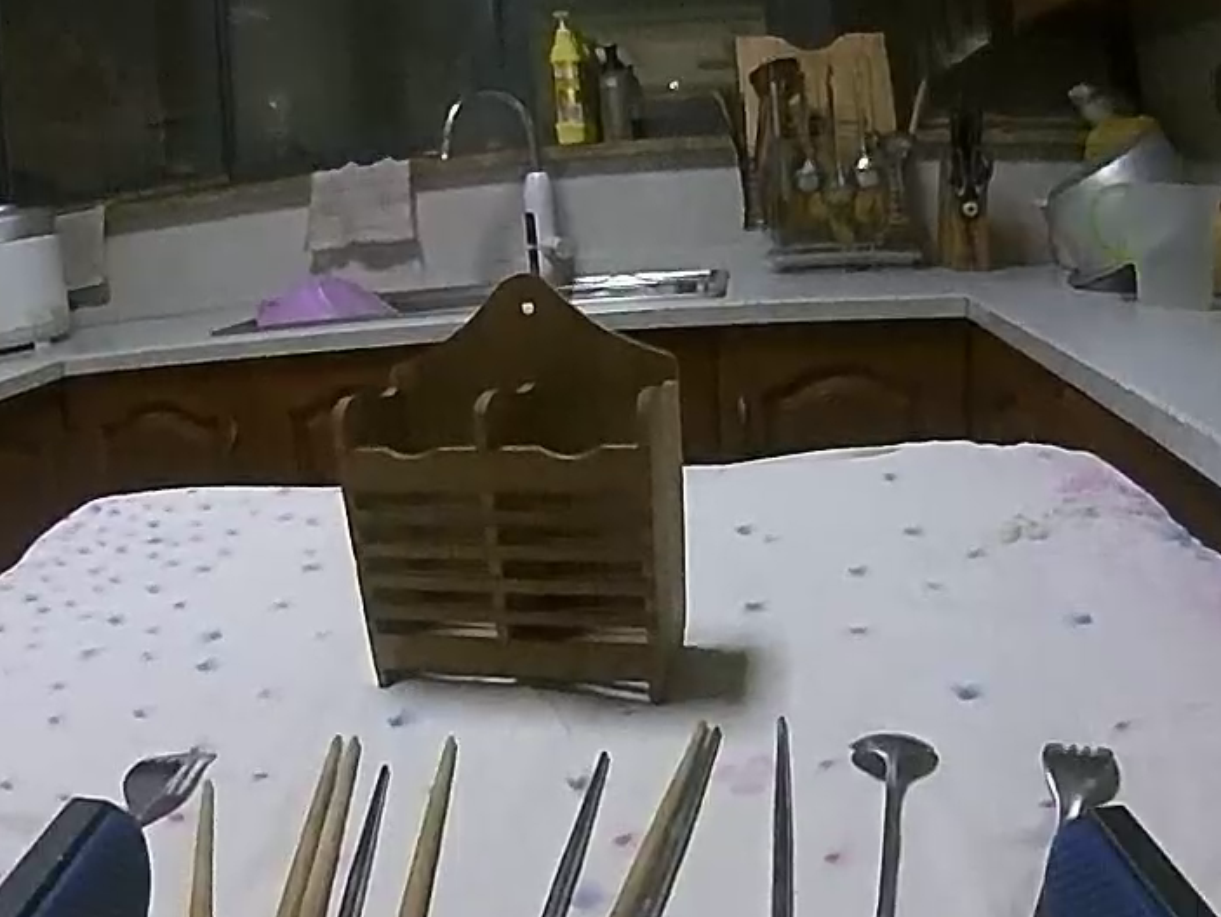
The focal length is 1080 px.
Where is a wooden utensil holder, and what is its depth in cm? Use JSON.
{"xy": [508, 477], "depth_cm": 46.2}
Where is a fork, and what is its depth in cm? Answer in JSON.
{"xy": [1079, 776], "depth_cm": 36.7}
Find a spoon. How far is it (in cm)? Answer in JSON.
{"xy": [896, 761], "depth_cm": 39.7}
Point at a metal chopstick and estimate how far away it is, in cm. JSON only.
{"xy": [567, 879], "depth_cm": 34.9}
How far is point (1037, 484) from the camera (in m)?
0.687
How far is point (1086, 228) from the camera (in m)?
1.361
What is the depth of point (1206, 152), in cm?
162.3
